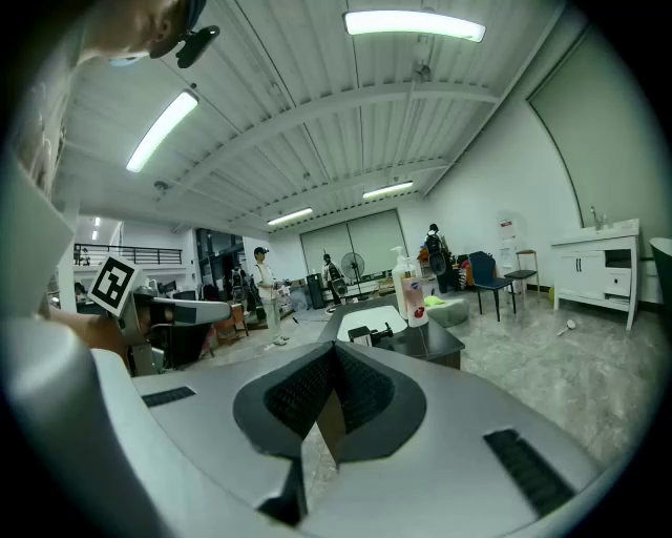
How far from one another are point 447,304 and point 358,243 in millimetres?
3376

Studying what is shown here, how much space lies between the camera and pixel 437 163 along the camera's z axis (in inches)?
112.54

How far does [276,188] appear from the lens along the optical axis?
3047mm

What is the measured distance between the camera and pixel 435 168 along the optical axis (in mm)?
2930

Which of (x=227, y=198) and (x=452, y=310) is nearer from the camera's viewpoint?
(x=452, y=310)

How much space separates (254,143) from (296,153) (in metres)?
0.779

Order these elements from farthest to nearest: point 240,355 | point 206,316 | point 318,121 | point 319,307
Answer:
point 319,307
point 240,355
point 318,121
point 206,316

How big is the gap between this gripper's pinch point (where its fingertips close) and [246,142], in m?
2.397

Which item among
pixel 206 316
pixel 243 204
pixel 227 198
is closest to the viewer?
pixel 206 316

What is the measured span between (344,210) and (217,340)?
4.976 meters

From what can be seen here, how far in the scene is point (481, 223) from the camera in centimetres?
253.6

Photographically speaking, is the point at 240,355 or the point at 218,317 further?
the point at 240,355

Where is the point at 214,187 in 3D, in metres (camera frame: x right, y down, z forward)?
(-2.225, -1.449, 2.316)

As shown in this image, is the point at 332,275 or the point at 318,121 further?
the point at 332,275

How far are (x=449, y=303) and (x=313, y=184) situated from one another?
3.385m

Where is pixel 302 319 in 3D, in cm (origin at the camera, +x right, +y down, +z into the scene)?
(-82.4, 133.8, 379.8)

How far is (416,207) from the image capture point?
14.874 ft

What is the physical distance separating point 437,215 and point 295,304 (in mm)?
5124

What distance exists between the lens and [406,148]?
97.84 inches

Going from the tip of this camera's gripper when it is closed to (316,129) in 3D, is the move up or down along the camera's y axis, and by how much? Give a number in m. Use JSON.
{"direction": "up", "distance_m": 1.948}

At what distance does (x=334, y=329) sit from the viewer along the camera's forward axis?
0.754 metres

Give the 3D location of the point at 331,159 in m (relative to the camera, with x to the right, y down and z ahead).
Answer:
(-0.083, -1.924, 2.528)

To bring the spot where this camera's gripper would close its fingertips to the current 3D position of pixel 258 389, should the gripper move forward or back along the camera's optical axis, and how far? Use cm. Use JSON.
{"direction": "back", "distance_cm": 5.3}

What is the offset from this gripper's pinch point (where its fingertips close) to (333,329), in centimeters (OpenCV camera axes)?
(-0.6, 26.0, 64.9)

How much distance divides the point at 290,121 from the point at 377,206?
380.3cm

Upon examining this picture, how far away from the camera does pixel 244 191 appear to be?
2801 mm

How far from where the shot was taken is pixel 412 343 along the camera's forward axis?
1.456 feet
